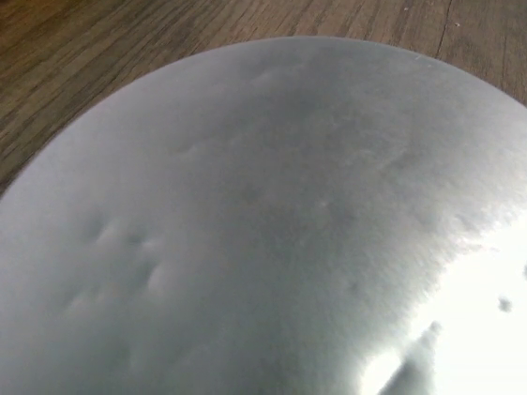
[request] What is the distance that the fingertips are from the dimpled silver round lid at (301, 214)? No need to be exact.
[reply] From the end effector fingertips to the dimpled silver round lid at (301, 214) it is 0.06 metres.
